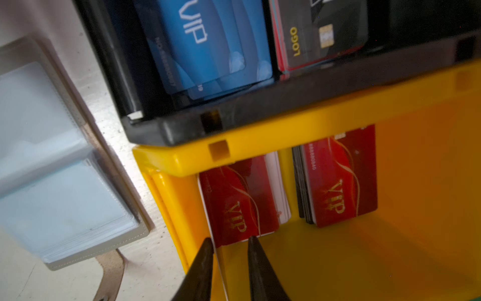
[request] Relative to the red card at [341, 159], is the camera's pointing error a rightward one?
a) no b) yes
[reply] a
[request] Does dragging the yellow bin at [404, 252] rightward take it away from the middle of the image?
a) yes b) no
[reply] a
